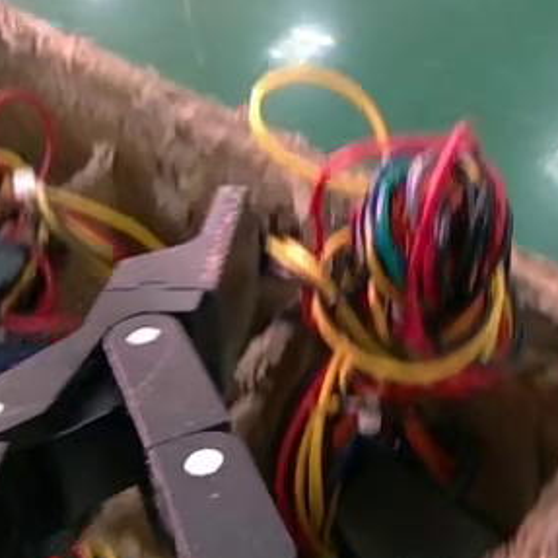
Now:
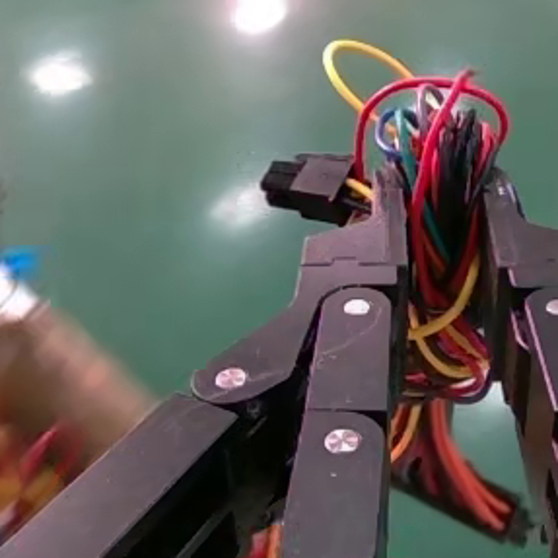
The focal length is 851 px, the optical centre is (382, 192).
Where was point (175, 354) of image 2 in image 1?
hidden
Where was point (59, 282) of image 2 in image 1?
hidden
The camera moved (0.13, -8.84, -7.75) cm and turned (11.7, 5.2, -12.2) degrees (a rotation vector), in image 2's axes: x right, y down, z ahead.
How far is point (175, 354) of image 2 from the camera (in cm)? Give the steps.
Match in image 1: hidden, so can't triangulate
Depth by eye ≈ 151.4 cm
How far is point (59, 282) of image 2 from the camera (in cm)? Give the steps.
Match in image 1: hidden, so can't triangulate
Depth by eye ≈ 161.7 cm
